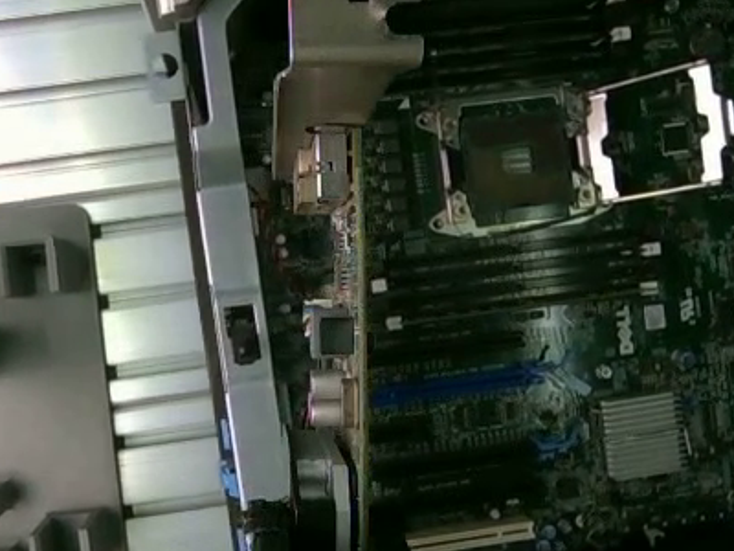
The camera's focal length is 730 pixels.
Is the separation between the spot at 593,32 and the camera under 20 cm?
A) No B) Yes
A
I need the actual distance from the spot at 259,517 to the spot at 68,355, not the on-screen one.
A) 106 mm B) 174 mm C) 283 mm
C
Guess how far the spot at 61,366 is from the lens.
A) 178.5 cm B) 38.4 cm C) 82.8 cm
B
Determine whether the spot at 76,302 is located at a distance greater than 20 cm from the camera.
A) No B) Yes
B
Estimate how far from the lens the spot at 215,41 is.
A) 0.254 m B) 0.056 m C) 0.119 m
A
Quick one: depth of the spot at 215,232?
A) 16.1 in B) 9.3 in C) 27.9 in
B
